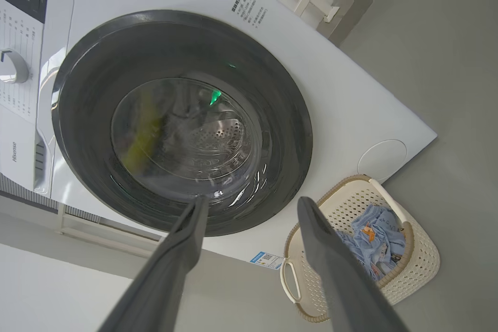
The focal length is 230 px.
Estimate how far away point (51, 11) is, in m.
0.31
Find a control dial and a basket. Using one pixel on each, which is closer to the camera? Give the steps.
Control dial: pixel (9, 65), depth ≈ 33.8 cm
Basket: pixel (358, 192), depth ≈ 49.0 cm
Compare the depths: 33.8 < 49.0
Answer: control dial
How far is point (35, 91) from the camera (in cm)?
37.6
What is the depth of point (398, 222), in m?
0.45
